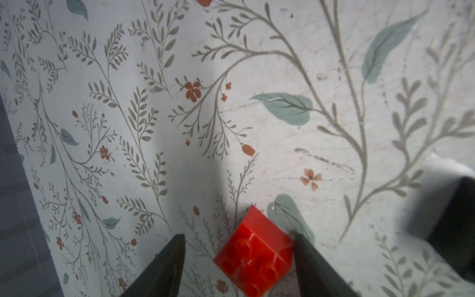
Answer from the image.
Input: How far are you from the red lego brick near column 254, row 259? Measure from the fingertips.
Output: 1.3 centimeters.
